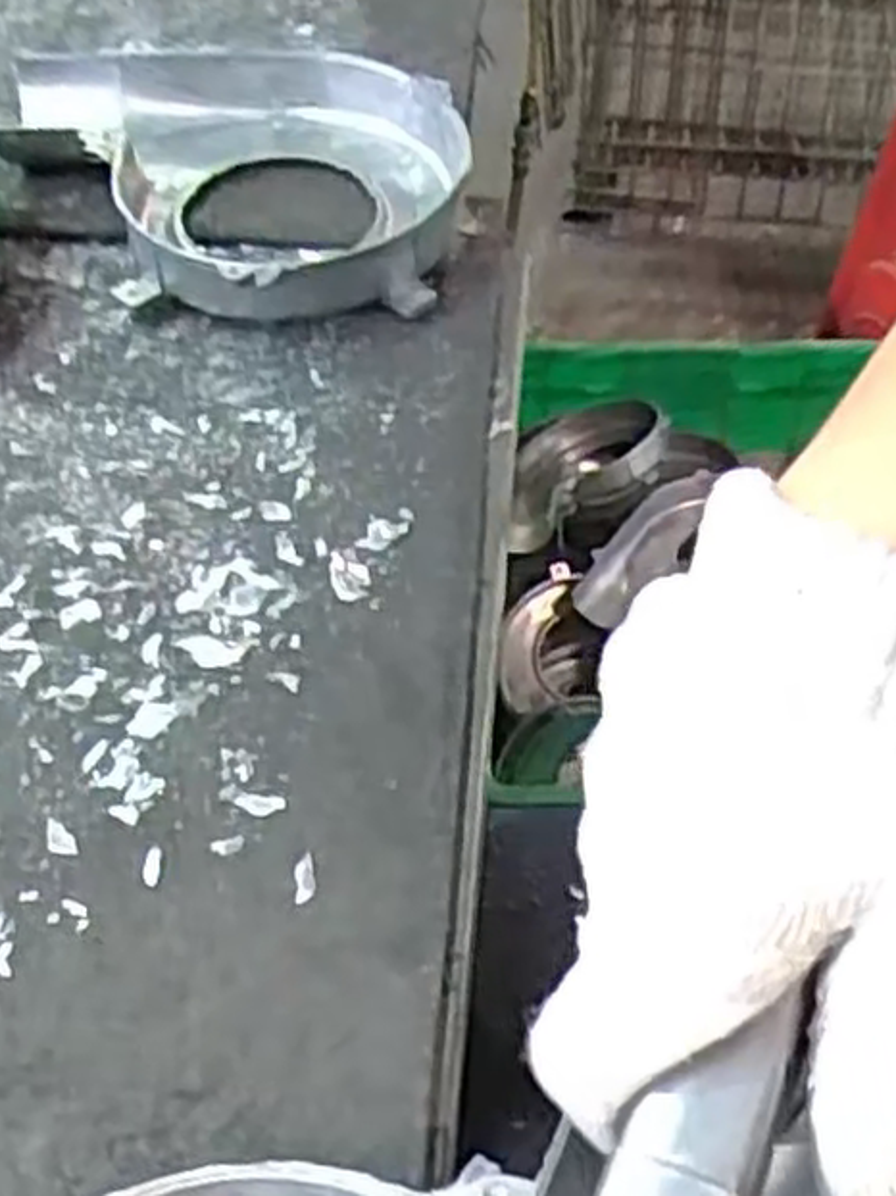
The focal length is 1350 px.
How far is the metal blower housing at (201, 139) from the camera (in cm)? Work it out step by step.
Endpoints: (21, 125), (467, 125)
True size: about 18.3 cm
Size in the image = 467 - 21 = 446 px
Depth = focal length * true size / size in the image = 1350 * 18.3 / 446 = 55.4 cm
